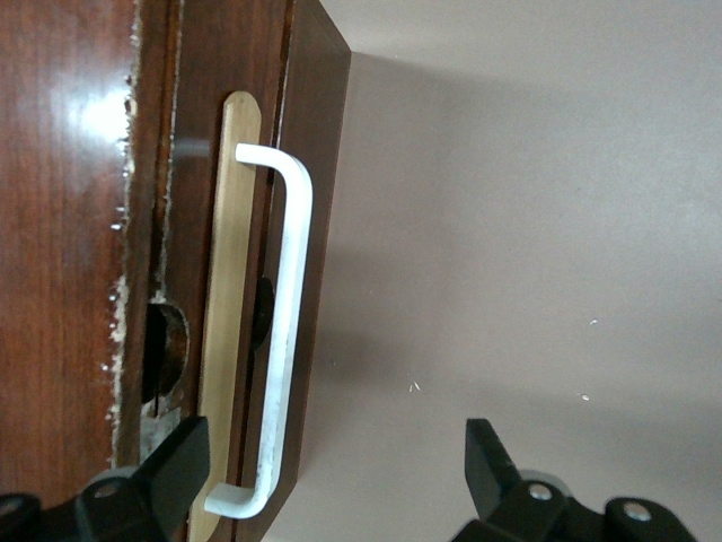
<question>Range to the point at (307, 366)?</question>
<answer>Around 34.4 centimetres.</answer>
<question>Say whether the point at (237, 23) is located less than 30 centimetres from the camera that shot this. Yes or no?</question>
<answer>Yes.</answer>
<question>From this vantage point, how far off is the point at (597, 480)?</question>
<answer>Around 31.2 centimetres.</answer>
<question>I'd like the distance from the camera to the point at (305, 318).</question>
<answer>Around 32.5 centimetres.</answer>
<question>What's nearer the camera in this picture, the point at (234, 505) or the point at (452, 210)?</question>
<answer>The point at (234, 505).</answer>
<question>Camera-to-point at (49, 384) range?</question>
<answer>Around 14.3 centimetres.</answer>
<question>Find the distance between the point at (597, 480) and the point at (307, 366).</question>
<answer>Around 22.8 centimetres.</answer>
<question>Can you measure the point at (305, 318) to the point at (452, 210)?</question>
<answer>Around 13.4 centimetres.</answer>
